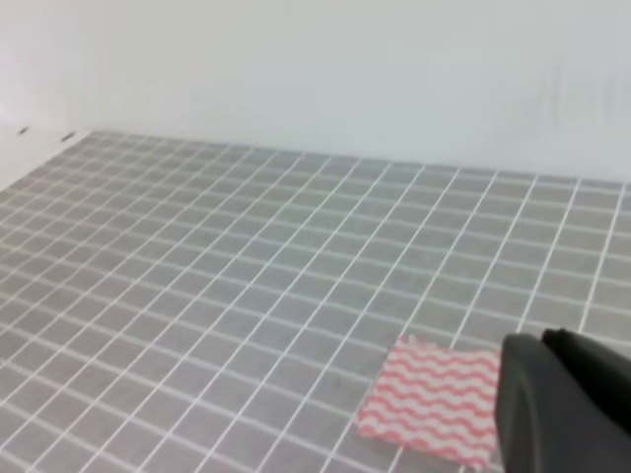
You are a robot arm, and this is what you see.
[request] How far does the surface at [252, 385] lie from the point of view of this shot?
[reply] It's roughly 573 mm from the lens.
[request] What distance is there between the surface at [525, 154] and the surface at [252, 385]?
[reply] They're about 446 mm apart.
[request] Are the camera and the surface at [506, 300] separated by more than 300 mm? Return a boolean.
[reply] true
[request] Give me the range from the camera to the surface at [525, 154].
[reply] Maybe 752 mm.
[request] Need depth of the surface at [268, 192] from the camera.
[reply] Depth: 883 mm.
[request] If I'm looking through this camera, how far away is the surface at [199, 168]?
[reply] I'd say 993 mm.
